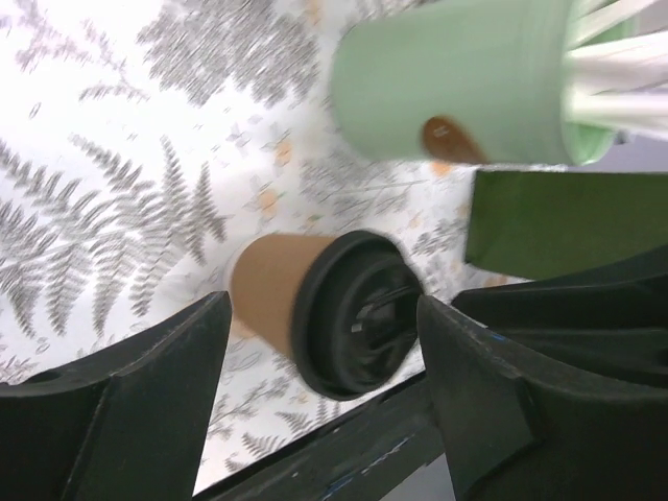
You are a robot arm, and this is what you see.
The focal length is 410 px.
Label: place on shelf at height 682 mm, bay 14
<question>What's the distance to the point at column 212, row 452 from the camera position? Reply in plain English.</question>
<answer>Close to 27.7 cm.</answer>
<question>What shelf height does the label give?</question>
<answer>682 mm</answer>
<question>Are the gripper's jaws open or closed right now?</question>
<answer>Open</answer>
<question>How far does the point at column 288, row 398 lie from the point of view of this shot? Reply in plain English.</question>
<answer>It's 31.8 cm away.</answer>
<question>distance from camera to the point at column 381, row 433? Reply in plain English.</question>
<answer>Estimated at 42.2 cm.</answer>
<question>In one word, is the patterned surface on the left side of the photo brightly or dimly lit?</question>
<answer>Brightly</answer>
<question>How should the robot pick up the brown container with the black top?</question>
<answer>Grip it gently around the sides and keep it level so the top stays on and nothing spills.</answer>
